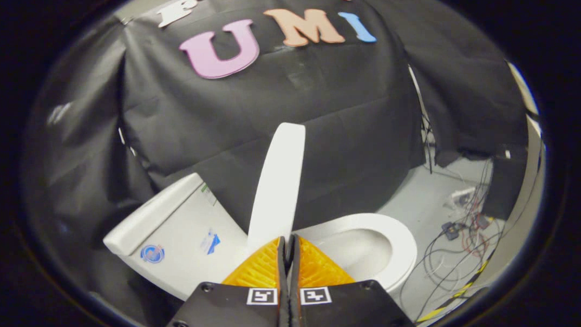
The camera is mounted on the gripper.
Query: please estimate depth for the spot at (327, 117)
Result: 67.8 cm
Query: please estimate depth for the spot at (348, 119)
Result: 70.3 cm
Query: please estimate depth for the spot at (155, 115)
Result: 51.5 cm
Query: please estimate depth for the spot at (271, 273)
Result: 8.2 cm
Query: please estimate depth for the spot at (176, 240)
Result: 26.1 cm
